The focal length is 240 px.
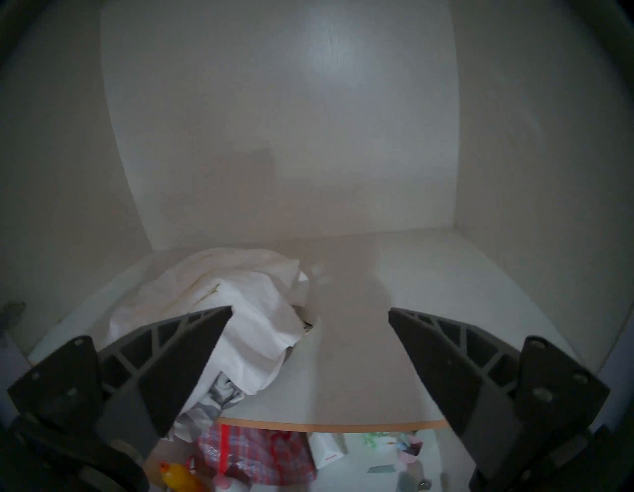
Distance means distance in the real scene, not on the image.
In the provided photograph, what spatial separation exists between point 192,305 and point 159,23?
2.427 feet

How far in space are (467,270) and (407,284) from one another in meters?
0.126

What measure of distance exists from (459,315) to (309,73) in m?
0.580

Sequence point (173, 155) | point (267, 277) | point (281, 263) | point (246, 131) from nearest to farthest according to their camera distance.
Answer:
point (267, 277), point (281, 263), point (246, 131), point (173, 155)

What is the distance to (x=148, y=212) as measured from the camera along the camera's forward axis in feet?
2.379

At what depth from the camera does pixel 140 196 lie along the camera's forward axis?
2.312 feet

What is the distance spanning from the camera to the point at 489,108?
409mm

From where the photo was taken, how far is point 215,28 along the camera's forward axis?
49.4cm

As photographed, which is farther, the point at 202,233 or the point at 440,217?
the point at 202,233

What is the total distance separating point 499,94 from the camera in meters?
0.368

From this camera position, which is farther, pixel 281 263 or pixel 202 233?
pixel 202 233

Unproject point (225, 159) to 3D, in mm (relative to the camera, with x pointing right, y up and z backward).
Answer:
(-237, 223, -632)

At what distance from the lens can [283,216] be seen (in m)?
0.683

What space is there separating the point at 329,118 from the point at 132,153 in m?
0.588

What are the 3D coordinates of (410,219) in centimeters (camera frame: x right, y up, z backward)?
(26.5, 6.2, -64.6)

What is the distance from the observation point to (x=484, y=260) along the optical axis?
17.83 inches

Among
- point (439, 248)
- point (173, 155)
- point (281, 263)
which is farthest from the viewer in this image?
point (173, 155)

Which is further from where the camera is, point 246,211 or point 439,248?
point 246,211

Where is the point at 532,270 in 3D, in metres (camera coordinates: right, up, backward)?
(0.359, -0.046, -0.341)

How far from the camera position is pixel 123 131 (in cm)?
62.2

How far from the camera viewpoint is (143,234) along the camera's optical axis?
29.52 inches

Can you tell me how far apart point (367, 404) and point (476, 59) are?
632 millimetres

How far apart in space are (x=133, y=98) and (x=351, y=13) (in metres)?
0.614
